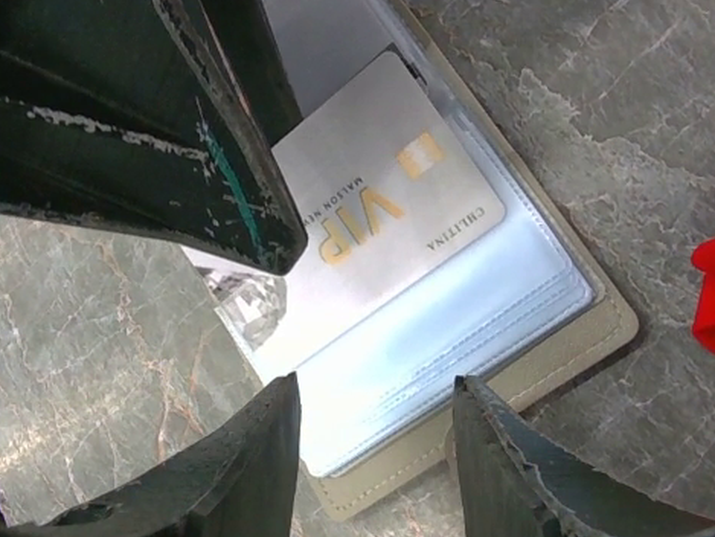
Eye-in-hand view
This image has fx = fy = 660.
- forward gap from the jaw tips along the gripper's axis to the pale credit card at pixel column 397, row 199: 2.3 inches
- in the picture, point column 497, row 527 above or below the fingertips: below
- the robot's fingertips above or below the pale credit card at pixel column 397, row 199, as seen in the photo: below
